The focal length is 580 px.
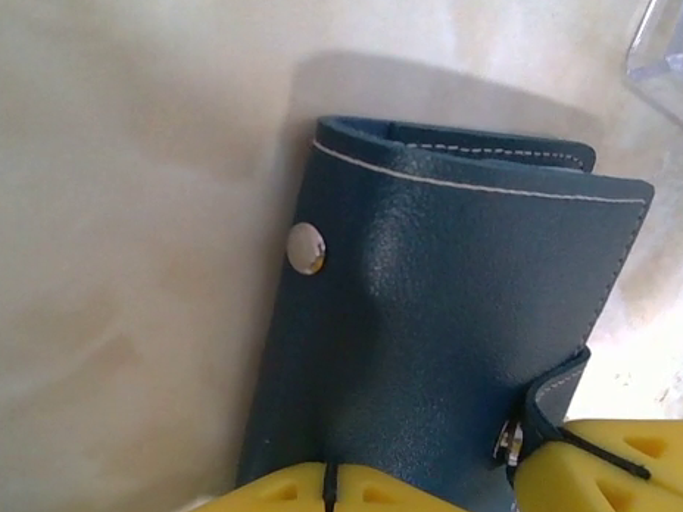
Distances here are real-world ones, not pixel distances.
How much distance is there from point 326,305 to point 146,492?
4.0 centimetres

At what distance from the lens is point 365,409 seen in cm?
8.4

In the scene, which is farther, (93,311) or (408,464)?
(408,464)

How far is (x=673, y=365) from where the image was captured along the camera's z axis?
255mm

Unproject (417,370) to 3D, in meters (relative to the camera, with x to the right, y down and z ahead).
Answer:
(0.011, 0.017, 0.085)

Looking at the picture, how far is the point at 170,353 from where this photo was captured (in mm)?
77

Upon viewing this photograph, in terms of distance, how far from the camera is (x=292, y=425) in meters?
0.085

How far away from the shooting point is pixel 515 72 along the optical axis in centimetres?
10.1

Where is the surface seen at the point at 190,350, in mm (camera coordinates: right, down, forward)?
(-21, 13, 79)

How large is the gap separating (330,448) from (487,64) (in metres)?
0.066

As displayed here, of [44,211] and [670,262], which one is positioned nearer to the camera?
[44,211]

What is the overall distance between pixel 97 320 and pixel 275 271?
1.01 inches

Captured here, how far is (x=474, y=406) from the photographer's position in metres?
0.097

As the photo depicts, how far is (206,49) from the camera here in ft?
0.211

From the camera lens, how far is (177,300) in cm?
7.5

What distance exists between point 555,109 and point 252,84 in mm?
69

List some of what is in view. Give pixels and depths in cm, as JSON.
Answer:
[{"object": "silver snap", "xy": [306, 250], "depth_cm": 7.7}, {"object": "card holder", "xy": [452, 308], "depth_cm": 8.3}]

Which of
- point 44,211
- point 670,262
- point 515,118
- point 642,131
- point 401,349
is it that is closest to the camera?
point 44,211
